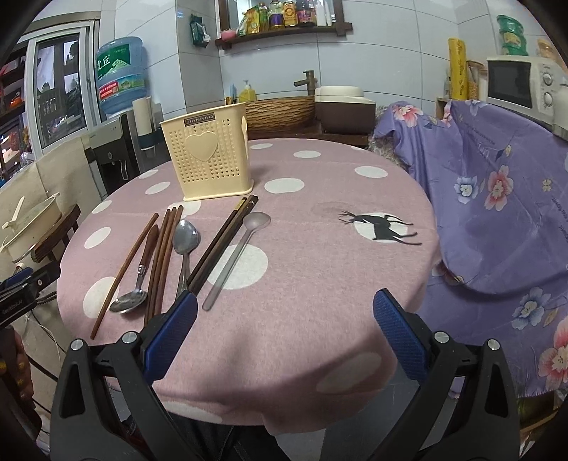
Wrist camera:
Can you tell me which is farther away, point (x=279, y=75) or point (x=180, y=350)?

Point (x=279, y=75).

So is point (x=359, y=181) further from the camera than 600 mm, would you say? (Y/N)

N.

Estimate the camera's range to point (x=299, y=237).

257 mm.

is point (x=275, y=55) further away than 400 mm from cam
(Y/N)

Y.

